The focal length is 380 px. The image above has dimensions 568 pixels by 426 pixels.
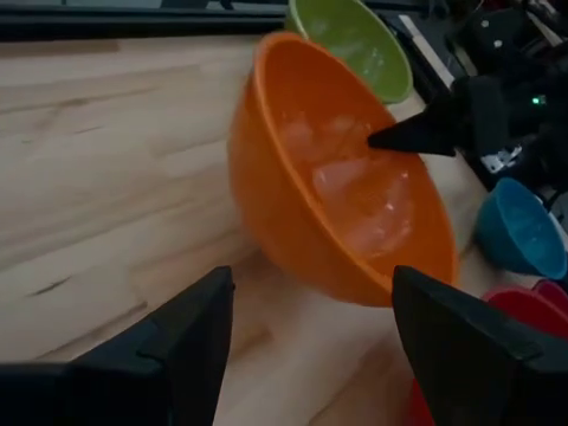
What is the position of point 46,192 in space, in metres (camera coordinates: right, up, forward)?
(-0.171, 0.015, 0.275)

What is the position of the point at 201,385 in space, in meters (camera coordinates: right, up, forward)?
(-0.017, -0.035, 0.076)

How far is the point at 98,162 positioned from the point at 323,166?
190 mm

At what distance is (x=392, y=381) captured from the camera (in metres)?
0.37

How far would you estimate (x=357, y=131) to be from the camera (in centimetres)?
36.5

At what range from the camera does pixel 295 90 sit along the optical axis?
1.054ft

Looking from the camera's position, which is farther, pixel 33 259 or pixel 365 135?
pixel 365 135

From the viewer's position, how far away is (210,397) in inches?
3.25

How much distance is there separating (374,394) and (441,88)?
1.897 ft

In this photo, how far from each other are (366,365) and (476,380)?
321 mm

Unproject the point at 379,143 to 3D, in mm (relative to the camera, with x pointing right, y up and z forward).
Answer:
(90, 65, 363)

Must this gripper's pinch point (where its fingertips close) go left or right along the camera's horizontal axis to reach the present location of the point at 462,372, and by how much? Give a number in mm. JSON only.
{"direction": "right", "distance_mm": 24}

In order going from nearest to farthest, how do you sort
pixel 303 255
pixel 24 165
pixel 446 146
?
pixel 303 255 → pixel 24 165 → pixel 446 146

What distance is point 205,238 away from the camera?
1.079ft

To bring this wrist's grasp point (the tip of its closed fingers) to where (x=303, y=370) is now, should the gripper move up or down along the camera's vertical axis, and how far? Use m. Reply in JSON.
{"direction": "down", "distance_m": 0.114}

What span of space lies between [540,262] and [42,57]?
0.65 meters

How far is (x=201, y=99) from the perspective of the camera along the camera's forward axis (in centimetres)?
39.7

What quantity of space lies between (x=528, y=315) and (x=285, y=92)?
31.4cm

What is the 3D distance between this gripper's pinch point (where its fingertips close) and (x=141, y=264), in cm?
21.6

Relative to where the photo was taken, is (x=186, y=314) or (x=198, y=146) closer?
(x=186, y=314)

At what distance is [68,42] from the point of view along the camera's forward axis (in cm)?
33.9

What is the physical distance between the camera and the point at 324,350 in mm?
345

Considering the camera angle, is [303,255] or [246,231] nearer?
[303,255]

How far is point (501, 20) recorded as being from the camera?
0.31 meters

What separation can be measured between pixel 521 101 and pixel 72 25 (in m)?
0.38

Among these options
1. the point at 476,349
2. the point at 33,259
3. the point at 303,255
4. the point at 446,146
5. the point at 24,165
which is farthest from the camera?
the point at 446,146

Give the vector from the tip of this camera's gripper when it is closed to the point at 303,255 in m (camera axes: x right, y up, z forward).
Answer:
(0.001, -0.003, 0.104)
